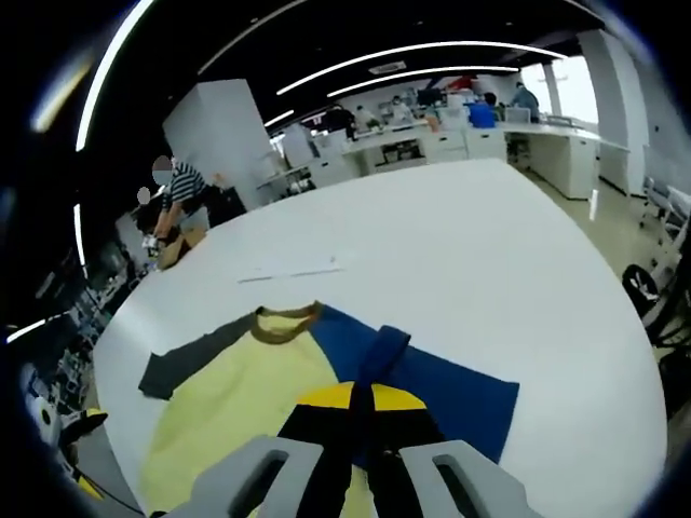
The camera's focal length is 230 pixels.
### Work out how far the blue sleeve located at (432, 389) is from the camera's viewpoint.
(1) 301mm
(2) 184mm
(2)

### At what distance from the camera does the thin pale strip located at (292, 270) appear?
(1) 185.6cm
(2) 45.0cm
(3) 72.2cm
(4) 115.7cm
(2)

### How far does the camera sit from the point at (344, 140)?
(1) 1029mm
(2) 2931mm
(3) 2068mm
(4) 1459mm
(3)

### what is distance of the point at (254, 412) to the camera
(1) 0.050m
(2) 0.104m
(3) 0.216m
(3)

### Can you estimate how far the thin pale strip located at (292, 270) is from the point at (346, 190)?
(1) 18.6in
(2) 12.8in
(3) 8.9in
(1)

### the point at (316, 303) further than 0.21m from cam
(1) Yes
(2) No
(1)

